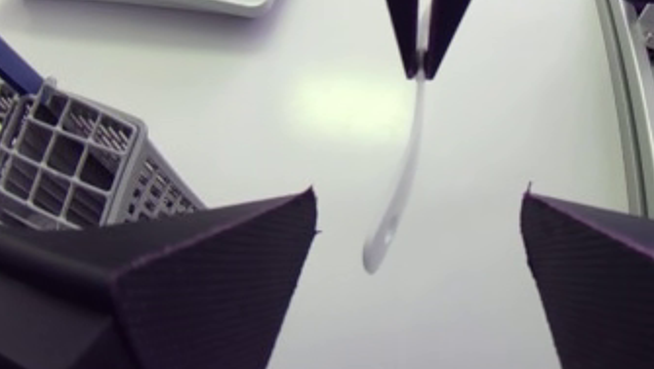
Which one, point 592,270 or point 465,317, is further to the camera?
point 465,317

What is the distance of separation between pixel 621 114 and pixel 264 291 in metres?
0.307

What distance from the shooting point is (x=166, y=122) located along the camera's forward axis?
315 millimetres

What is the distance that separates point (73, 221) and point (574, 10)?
0.401 m

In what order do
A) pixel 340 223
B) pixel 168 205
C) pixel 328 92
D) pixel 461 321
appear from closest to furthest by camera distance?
pixel 168 205, pixel 461 321, pixel 340 223, pixel 328 92

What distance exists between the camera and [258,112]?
0.312 meters

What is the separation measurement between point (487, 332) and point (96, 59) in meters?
0.368

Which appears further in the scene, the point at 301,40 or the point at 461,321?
the point at 301,40

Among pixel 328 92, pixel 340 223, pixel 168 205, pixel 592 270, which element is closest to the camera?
pixel 592 270

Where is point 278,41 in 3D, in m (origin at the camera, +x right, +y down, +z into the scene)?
(-0.041, -0.109, 0.334)

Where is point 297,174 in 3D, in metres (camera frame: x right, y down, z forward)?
(-0.019, -0.006, 0.292)

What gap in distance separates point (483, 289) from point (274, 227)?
200 mm

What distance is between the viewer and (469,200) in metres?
0.275

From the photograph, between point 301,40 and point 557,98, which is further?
point 301,40

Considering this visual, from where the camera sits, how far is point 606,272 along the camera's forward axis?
0.059 m

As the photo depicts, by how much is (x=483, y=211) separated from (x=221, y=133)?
18.5 centimetres

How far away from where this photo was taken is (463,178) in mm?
281

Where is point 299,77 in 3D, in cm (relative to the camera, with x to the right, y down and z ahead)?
(-2.1, -7.8, 32.1)

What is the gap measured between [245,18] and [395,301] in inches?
9.78

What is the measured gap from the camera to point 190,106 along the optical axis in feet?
1.045

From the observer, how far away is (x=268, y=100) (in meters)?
0.315

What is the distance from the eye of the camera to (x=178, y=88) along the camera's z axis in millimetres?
325

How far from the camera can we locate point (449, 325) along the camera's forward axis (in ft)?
0.814
